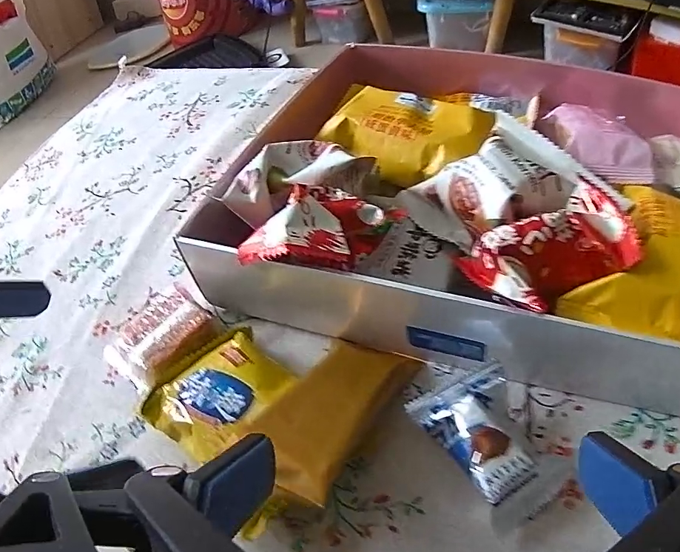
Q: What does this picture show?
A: It shows a gripper in front of an open box of colourful wrapped packets, with a few more packets lying on a floral tablecloth.
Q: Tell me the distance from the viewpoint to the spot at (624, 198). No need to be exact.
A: 214 millimeters
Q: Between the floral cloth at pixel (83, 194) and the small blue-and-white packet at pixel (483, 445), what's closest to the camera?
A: the small blue-and-white packet
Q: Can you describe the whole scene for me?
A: A shallow silver box filled with yellow, red, white and pink wrapped packets sits on a pale cloth printed with small branches, leaves and flowers. A few more packets lie on the cloth in front of it, near the dark gripper fingers at the bottom of the view. Behind the table are plastic containers, wooden legs and other household items on the floor.
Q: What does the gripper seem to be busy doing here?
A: Sorting or picking up packaged snacks
